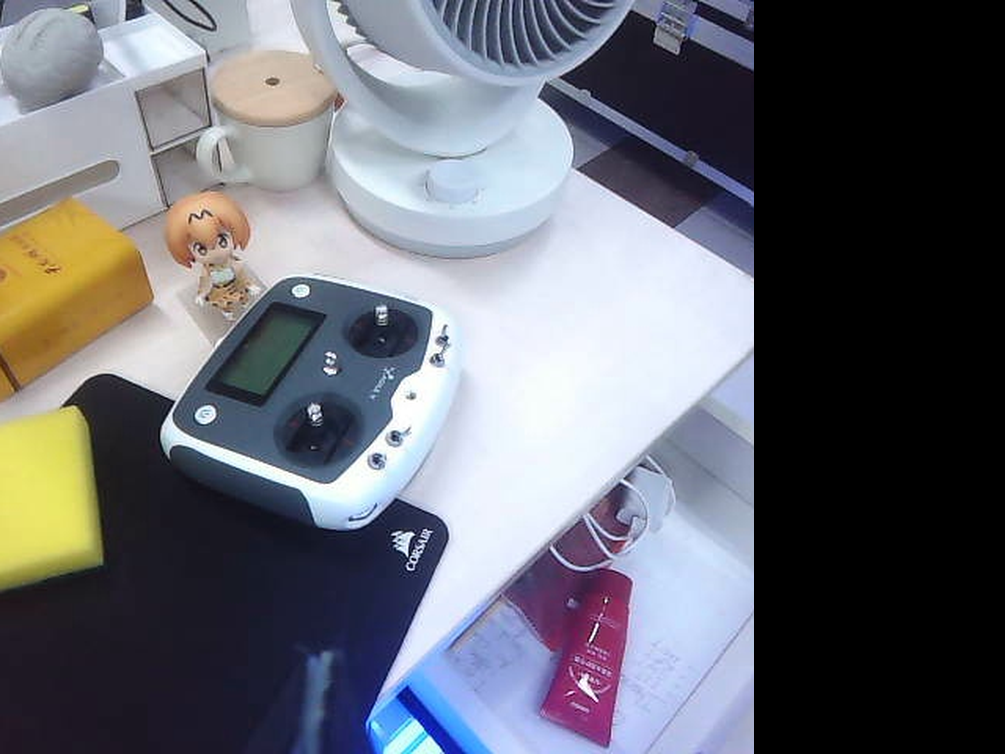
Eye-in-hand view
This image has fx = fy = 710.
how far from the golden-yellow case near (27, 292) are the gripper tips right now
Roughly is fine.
45 centimetres
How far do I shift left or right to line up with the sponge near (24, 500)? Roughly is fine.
left by 20 centimetres
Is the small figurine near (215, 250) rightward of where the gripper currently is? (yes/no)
no
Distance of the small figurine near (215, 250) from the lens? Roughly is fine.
48 centimetres
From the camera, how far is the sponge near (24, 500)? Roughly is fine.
41 centimetres
